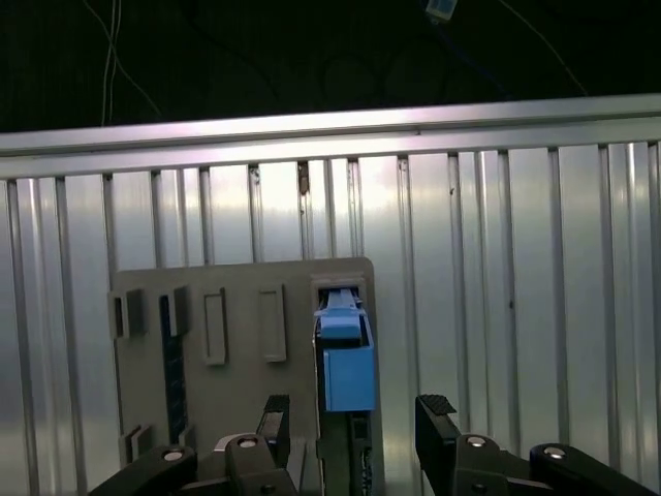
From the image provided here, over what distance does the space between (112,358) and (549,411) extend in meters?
0.360

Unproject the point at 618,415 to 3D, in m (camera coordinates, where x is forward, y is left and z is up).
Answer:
(0.328, -0.235, -0.132)

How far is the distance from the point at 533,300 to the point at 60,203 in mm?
394

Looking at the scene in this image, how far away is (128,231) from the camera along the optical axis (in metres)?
0.332

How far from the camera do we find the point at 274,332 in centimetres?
31.5

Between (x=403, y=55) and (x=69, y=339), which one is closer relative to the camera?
(x=69, y=339)

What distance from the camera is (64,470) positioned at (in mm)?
338

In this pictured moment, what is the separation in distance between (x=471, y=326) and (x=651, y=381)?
15.2cm

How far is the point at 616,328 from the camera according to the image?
0.327m

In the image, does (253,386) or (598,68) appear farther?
(598,68)

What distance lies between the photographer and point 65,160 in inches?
13.04

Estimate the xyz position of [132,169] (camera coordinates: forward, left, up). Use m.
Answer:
(0.332, 0.159, 0.067)

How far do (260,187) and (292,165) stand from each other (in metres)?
0.031

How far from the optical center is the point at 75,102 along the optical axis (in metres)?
1.074

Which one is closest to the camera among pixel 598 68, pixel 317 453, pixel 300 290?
pixel 317 453

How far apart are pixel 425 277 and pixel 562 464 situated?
23.2 centimetres

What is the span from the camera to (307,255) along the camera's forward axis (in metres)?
0.334

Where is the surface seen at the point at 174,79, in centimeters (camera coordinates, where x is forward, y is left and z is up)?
(105.3, 39.8, 44.9)

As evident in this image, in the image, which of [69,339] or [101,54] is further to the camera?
[101,54]

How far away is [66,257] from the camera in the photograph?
33.5cm

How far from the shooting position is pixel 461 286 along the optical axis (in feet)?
1.081

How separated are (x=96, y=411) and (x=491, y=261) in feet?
1.134

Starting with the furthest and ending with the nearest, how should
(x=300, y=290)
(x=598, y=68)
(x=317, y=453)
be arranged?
(x=598, y=68), (x=300, y=290), (x=317, y=453)
